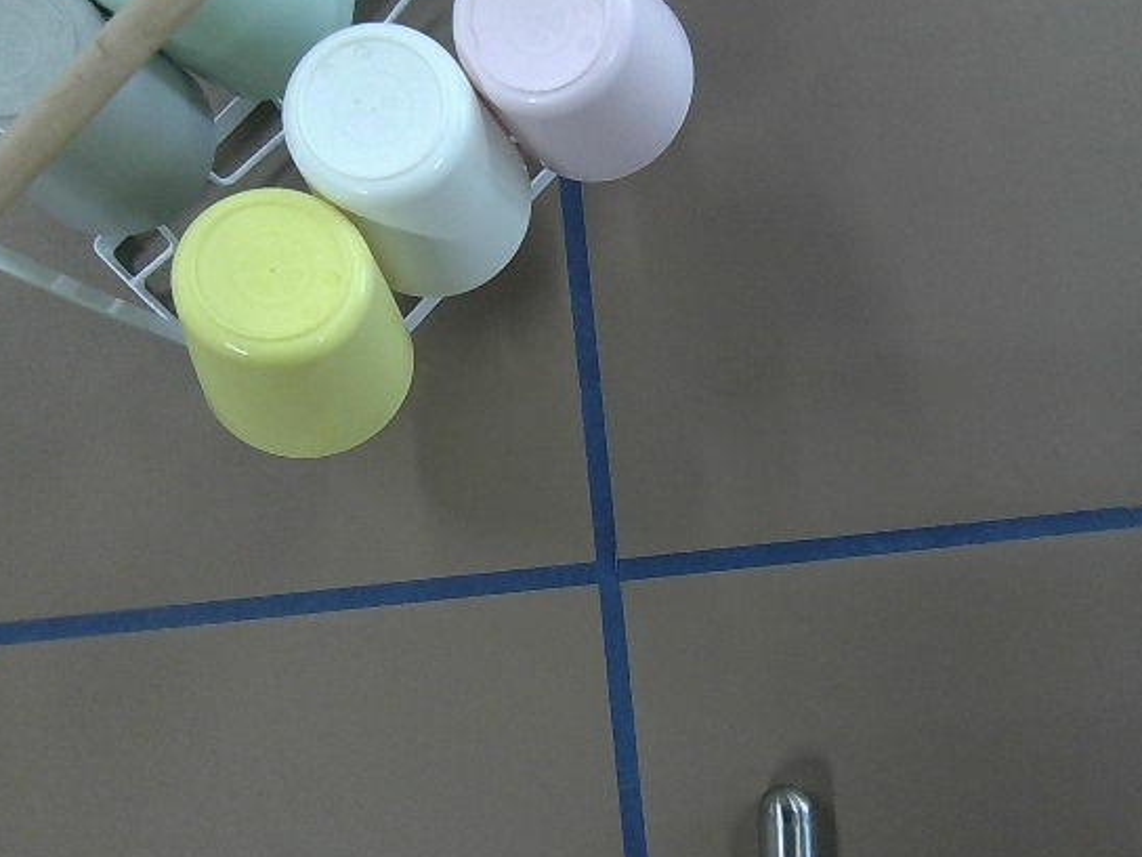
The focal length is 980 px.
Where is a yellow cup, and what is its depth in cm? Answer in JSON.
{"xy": [286, 307], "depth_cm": 28.8}
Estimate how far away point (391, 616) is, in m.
0.431
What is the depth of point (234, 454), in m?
0.438
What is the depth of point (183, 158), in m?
0.361
